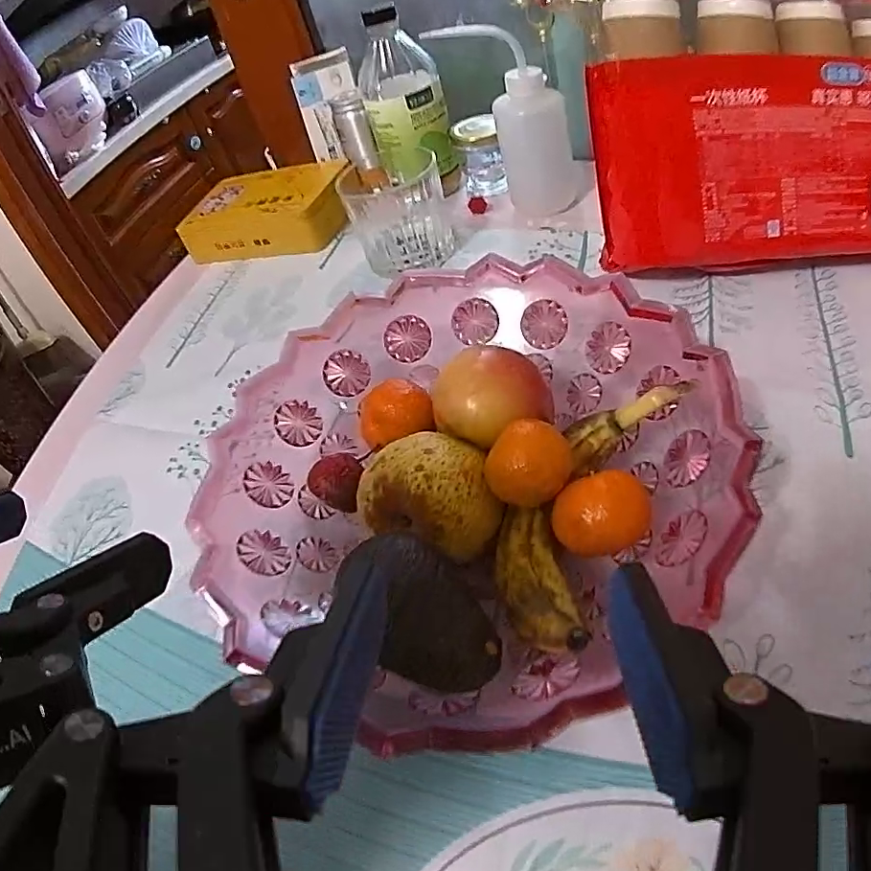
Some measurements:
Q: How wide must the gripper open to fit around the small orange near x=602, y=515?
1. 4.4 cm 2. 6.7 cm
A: 1. 4.4 cm
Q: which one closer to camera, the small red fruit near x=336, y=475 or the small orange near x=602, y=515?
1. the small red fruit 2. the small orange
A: 2. the small orange
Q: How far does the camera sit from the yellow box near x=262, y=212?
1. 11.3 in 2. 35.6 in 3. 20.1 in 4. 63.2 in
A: 3. 20.1 in
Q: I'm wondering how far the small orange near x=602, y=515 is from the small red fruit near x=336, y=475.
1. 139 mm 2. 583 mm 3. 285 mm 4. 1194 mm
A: 1. 139 mm
